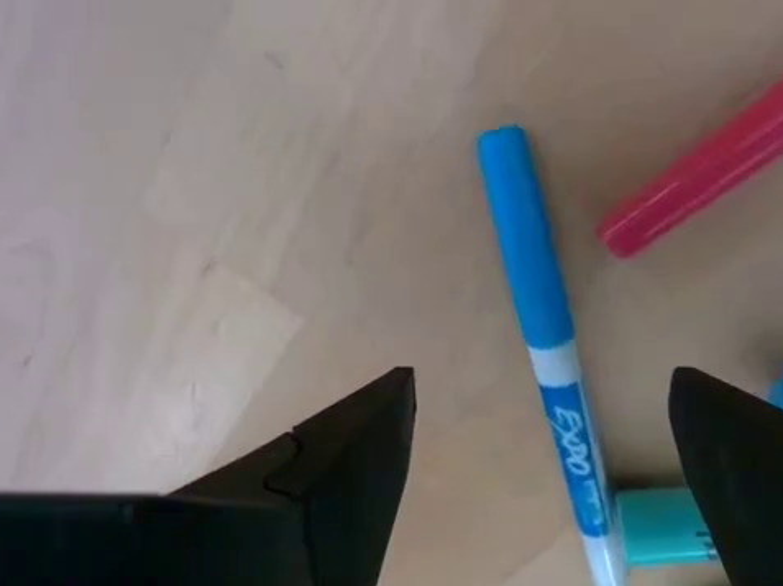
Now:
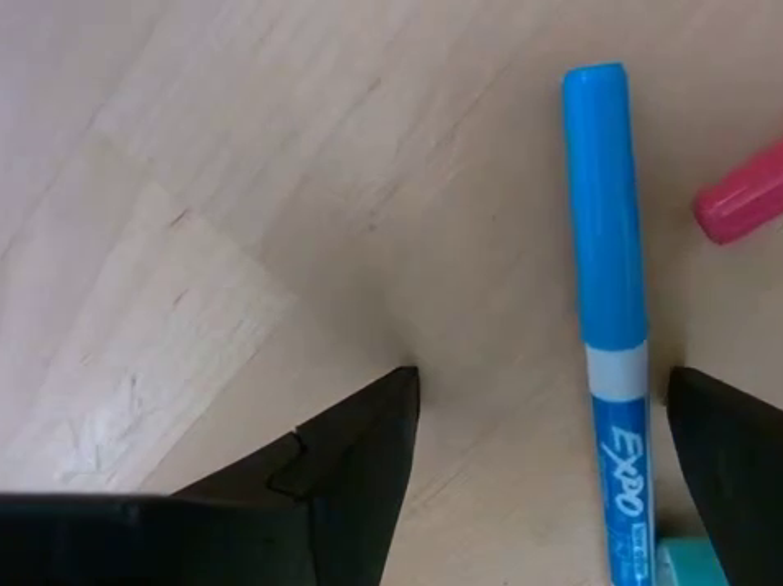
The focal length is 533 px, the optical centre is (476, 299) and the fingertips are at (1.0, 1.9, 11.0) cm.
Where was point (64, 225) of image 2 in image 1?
[126, 277]
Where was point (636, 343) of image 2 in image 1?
[565, 341]
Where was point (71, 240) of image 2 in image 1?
[133, 289]
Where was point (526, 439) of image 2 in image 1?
[497, 417]
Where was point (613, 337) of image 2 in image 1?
[545, 338]
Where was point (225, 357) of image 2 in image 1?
[256, 367]
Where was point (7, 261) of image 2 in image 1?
[92, 307]
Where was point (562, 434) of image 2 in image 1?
[524, 411]
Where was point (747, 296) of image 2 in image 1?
[661, 294]
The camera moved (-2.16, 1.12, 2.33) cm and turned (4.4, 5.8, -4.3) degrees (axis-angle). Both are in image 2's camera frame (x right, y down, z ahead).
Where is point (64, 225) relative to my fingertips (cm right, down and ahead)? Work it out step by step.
Match in image 1: (126, 277)
Lens distortion: small
Corrected for the turn = (126, 277) rotated by (-4.4, -5.8, 4.3) degrees = (45, 288)
Disparity in y = 288 - 225 = 63 px
Pixels from centre = 288 - 299 = -11 px
Depth = (focal length × move down - pixels from centre × move ahead) / disparity = (533 × 1.12 - (-11) × 2.33) / 63 = (596.96 - (-25.63)) / 63 = 622.59 / 63 = 9.9 cm
Right of the camera ≈ -7.8 cm
Down from the camera ≈ -1.4 cm
From the fingertips = (right, down, depth) - fingertips = (-7.8, -1.4, 9.9) - (1.0, 1.9, 11.0) = (-8.8, -3.3, -1.1) cm
Between the fingers? no
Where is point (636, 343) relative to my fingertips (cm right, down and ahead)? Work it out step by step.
Match in image 1: (565, 341)
Lens distortion: small
Corrected for the turn = (565, 341) rotated by (-4.4, -5.8, 4.3) degrees = (506, 386)
Disparity in x = 506 - 636 = -130 px
Pixels from centre = 506 - 476 = 30 px
Depth = (focal length × move right - pixels from centre × move ahead) / disparity = (533 × (-2.16) - 30 × 2.33) / (-130) = (-1151.28 - 69.9) / (-130) = -1221.18 / (-130) = 9.4 cm
Right of the camera = (x - centre x) × depth / focal length = (636 - 476) × 9.4 / 533 = 2.8 cm
Down from the camera = (y - centre y) × depth / focal length = (343 - 299) × 9.4 / 533 = 0.8 cm
From the fingertips = (right, down, depth) - fingertips = (2.8, 0.8, 9.4) - (1.0, 1.9, 11.0) = (1.8, -1.1, -1.6) cm
Between the fingers? maybe
